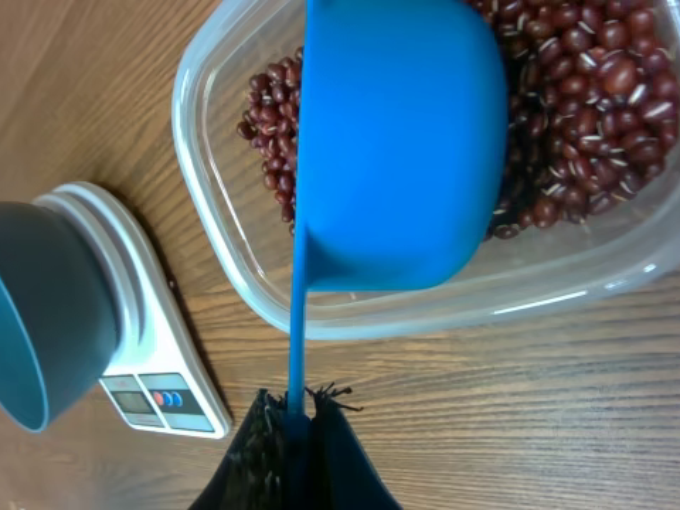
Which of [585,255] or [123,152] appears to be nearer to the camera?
[585,255]

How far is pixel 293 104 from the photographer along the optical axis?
0.175m

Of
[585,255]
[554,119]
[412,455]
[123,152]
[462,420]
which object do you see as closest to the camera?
[585,255]

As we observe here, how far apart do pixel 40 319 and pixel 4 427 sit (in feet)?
2.355

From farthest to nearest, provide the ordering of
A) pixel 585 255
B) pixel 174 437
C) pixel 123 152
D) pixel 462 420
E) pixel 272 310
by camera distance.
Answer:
pixel 174 437 > pixel 123 152 > pixel 462 420 > pixel 272 310 > pixel 585 255

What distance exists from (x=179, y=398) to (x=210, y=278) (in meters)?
0.108

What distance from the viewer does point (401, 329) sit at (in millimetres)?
144

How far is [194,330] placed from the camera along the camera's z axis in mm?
339

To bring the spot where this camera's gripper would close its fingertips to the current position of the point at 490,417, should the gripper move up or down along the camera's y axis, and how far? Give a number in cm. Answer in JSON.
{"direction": "down", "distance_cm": 4.3}

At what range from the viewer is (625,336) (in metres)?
0.180

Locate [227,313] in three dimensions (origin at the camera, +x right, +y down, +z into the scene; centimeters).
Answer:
(-7.7, 4.0, 31.0)

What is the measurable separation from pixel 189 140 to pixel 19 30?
11.81 inches

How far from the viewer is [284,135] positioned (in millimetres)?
181

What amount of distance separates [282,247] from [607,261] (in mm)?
114

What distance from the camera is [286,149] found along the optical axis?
18.1 centimetres

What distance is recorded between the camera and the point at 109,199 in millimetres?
319

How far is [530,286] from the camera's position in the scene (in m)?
0.119

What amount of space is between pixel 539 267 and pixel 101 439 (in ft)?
1.841

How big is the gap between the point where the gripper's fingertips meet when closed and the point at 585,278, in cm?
7.2

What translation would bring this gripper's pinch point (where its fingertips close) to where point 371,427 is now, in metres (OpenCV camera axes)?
(0.025, 0.066, 0.174)

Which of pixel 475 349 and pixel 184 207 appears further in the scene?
pixel 184 207

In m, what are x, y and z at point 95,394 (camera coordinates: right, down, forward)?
(-0.269, 0.154, 0.487)

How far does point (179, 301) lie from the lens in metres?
0.338

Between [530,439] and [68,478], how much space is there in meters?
0.692

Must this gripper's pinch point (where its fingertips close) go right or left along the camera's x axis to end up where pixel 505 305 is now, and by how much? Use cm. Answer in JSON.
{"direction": "right", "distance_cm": 4.9}

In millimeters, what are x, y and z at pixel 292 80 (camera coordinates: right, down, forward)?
(-18, -66, 172)

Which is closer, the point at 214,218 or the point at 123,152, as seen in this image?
the point at 214,218
